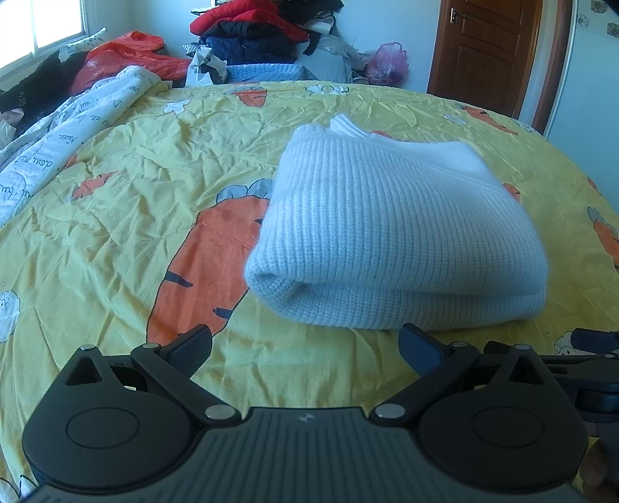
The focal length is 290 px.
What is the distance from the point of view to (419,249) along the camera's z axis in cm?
15.3

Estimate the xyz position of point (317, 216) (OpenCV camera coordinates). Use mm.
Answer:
(7, -24, 159)

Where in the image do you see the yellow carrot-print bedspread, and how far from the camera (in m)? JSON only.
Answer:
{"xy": [135, 201], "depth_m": 0.265}

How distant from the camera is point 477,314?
176 mm

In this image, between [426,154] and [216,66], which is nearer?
[426,154]

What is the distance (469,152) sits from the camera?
26.9 cm

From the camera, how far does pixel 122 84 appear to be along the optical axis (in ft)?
1.463

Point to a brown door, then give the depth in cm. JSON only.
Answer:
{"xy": [487, 50], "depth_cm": 146.3}

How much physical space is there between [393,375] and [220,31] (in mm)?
1747

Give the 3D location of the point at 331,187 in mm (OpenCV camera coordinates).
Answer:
(15, -44, 172)

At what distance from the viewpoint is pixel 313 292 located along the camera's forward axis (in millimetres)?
176

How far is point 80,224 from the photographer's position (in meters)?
0.238

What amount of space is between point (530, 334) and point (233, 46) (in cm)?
164.9

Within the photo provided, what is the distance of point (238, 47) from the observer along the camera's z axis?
1.194 metres

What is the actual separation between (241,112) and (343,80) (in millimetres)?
1386

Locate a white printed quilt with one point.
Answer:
[58, 131]

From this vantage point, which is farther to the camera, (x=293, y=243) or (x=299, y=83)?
(x=299, y=83)

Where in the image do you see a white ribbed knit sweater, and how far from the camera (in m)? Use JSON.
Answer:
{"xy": [390, 232], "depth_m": 0.154}

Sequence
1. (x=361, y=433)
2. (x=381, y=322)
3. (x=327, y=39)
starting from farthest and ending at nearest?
(x=327, y=39)
(x=381, y=322)
(x=361, y=433)

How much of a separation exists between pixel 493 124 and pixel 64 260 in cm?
76.9

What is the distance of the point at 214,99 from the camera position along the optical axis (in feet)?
1.486
